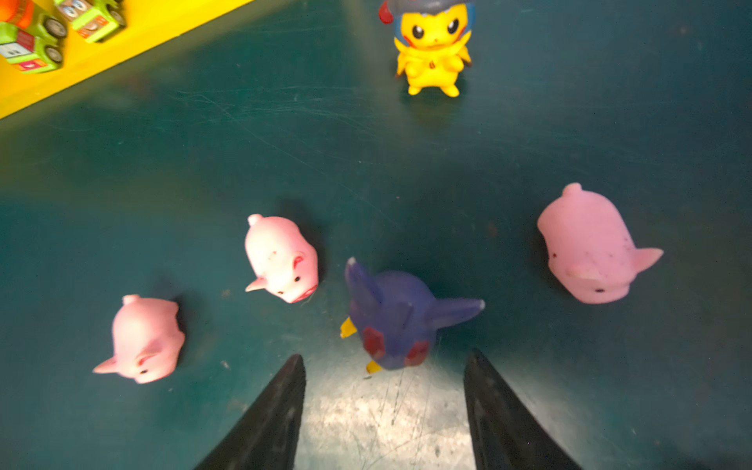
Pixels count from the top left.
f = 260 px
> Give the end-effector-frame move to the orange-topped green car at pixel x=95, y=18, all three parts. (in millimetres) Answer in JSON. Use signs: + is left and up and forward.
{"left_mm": 211, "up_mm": 126, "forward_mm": 172}
